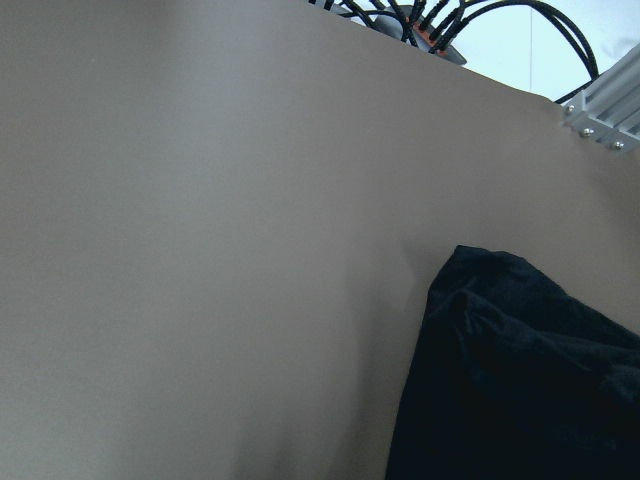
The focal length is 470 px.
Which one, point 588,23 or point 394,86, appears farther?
point 588,23

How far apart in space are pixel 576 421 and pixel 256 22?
36.8 centimetres

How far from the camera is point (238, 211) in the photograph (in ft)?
0.988

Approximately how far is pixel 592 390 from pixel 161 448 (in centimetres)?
26.0

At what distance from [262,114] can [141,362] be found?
0.624 feet

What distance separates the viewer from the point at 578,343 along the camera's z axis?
0.322 m

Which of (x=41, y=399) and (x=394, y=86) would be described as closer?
(x=41, y=399)

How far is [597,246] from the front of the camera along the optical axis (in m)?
0.379

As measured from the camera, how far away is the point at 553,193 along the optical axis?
0.387 metres

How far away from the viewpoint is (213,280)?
277 millimetres

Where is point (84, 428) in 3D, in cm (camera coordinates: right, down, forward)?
(-11.5, 9.1, 22.7)

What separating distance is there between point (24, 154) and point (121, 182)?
5.7cm

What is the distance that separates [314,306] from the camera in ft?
0.947

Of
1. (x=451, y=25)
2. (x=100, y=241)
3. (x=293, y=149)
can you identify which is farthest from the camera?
(x=451, y=25)

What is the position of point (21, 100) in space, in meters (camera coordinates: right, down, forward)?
(-0.188, -0.089, 0.290)

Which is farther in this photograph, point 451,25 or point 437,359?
point 451,25

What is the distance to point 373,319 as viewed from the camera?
29.7cm

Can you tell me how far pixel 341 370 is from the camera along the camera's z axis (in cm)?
27.7

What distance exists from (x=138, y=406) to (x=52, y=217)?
11.8cm

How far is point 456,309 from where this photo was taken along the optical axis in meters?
0.307

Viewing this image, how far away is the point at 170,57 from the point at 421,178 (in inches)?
8.12

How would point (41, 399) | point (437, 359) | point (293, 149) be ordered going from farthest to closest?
point (293, 149) → point (437, 359) → point (41, 399)

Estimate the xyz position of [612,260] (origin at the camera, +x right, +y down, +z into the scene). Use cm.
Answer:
(23.8, 1.4, 37.8)
